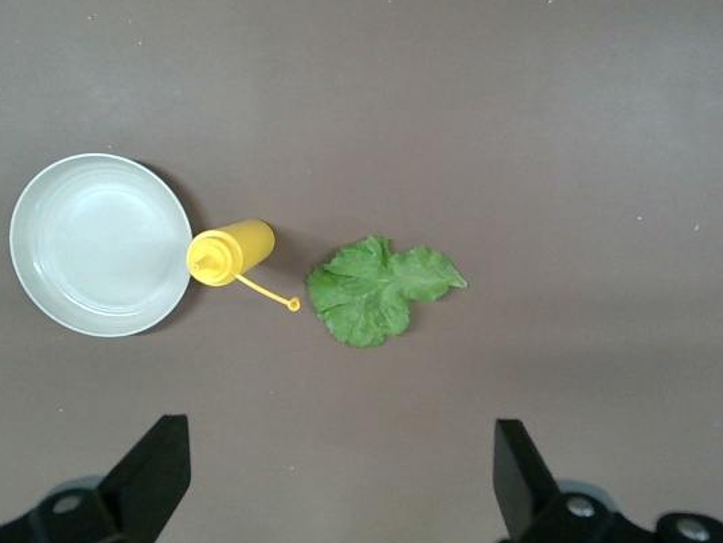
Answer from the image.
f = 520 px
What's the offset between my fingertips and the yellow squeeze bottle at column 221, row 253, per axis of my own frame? The yellow squeeze bottle at column 221, row 253 is 11.6cm left, 2.0cm up and 26.2cm forward.
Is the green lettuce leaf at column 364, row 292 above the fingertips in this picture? Yes.
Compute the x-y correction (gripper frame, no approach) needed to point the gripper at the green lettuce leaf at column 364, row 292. To center the green lettuce leaf at column 364, row 292 on the tool axis, the gripper moves 0.3cm left and 4.2cm down.
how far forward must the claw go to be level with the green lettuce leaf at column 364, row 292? Something like 39.8cm.
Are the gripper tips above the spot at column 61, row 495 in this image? Yes.
